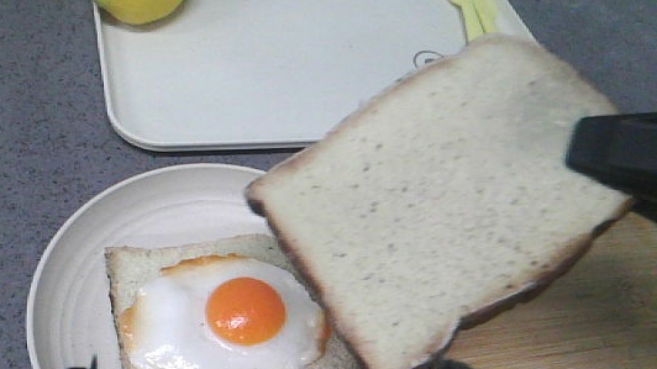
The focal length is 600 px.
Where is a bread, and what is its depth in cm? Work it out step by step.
Location: (436, 209)
Opposite edges: (318, 293), (601, 96)
Size in pixels = sqrt((601 - 318)^2 + (293 - 96)^2) = 345 px
Actual size: about 13.7 cm
Distance = focal length * actual size / size in pixels = 600 * 13.7 / 345 = 23.8 cm
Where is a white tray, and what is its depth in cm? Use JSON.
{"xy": [243, 69], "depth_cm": 46.1}
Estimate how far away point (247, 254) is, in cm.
34.0
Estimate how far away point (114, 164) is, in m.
0.39
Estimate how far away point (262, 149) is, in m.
0.42
